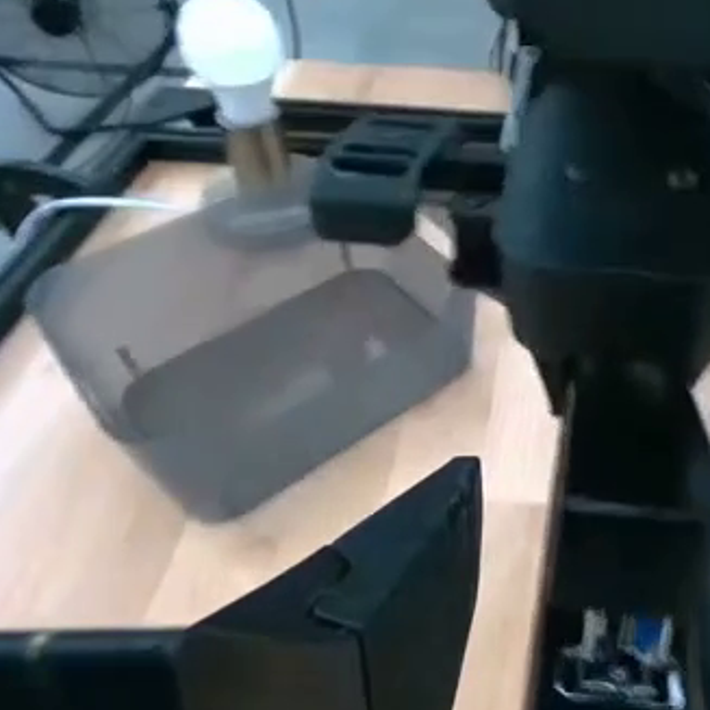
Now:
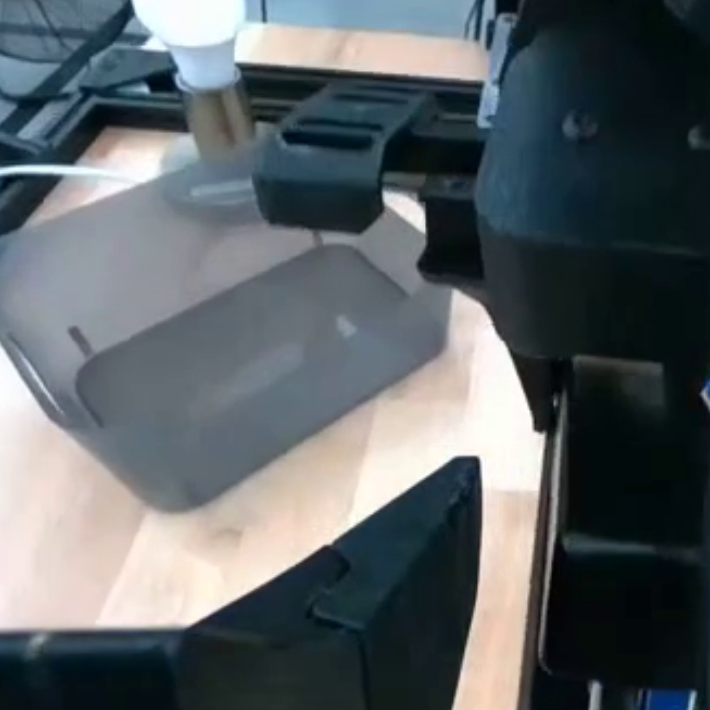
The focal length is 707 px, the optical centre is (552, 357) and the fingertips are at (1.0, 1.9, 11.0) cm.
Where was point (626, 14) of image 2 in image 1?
[615, 75]
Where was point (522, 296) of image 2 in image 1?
[533, 315]
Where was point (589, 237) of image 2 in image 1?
[583, 263]
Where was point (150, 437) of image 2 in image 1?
[194, 450]
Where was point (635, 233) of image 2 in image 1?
[623, 259]
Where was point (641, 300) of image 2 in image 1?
[636, 317]
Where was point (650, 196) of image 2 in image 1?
[643, 227]
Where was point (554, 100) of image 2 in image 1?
[556, 149]
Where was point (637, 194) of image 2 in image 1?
[632, 226]
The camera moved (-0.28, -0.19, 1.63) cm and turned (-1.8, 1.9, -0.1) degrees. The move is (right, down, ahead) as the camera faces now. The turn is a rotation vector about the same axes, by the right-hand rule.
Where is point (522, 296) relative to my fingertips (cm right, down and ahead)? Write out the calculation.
In image 1: (533, 315)
Lens distortion: small
Without the rotation = (533, 315) rotated by (1.8, -1.9, 0.1) degrees = (510, 293)
Disparity in x = 510 - 522 = -12 px
Pixels from centre = 510 - 552 = -42 px
Depth = (focal length * move right - pixels from centre * move ahead) / disparity = (707 * (-0.28) - (-42) * 1.63) / (-12) = (-197.96 - (-68.46)) / (-12) = -129.5 / (-12) = 10.8 cm
Right of the camera = (x - centre x) * depth / focal length = (522 - 552) * 10.8 / 707 = -0.5 cm
Down from the camera = (y - centre y) * depth / focal length = (296 - 357) * 10.8 / 707 = -0.9 cm
Offset = (right, down, depth) - fingertips = (-0.5, -0.9, 10.8) - (1.0, 1.9, 11.0) = (-1.5, -2.8, -0.2) cm
Would closing now pinch that exact spot? no
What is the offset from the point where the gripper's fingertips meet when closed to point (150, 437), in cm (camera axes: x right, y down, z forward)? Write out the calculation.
In image 1: (194, 450)
Lens distortion: small
Without the rotation = (194, 450) rotated by (1.8, -1.9, 0.1) degrees = (165, 428)
Disparity in x = 165 - 150 = 15 px
Pixels from centre = 165 - 552 = -387 px
Depth = (focal length * move right - pixels from centre * move ahead) / disparity = (707 * (-0.28) - (-387) * 1.63) / 15 = (-197.96 - (-630.81)) / 15 = 432.85 / 15 = 28.9 cm
Right of the camera: about -16.6 cm
Down from the camera: about 3.3 cm
Offset = (right, down, depth) - fingertips = (-16.6, 3.3, 28.9) - (1.0, 1.9, 11.0) = (-17.6, 1.4, 17.9) cm
Would closing now pinch that exact spot? no
